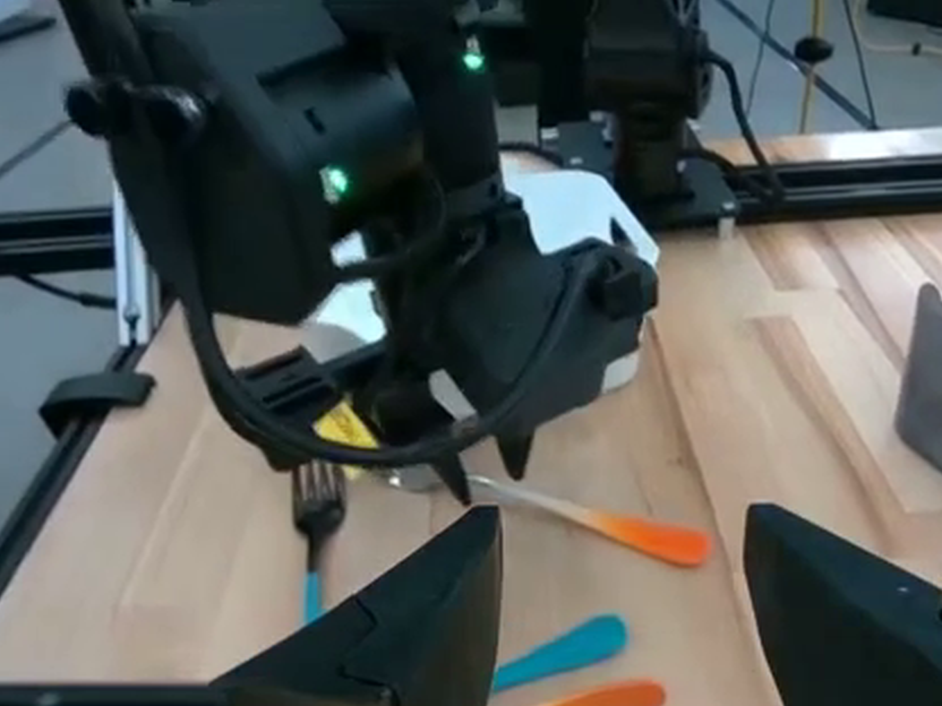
From the camera's view, which side of the dark fork @ (311, 517) should you push, right or left, to slide it toward the blue handle @ (594, 641)? -> left
With y measured downward from the top of the image, whose center has the lower y number, the blue handle @ (594, 641) or the dark fork @ (311, 517)? -> the dark fork
If a cloth were dragged sideways across the view toward the left, which would be the final one it met, the blue handle @ (594, 641) or the dark fork @ (311, 517)? -> the dark fork
